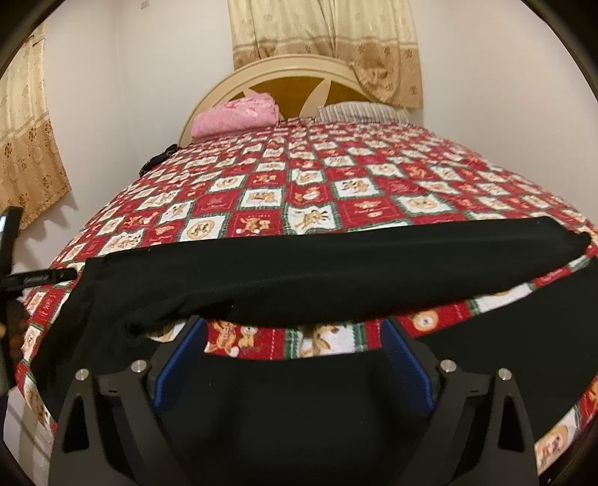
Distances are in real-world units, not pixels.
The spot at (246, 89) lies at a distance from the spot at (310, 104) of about 51.1 cm.
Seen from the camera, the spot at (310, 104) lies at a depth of 148.0 cm.
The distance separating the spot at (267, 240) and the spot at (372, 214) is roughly 16.0 cm.
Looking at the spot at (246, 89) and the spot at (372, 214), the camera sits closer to the spot at (372, 214).
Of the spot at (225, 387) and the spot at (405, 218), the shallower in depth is the spot at (225, 387).
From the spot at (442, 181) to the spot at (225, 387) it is 54.9 cm.
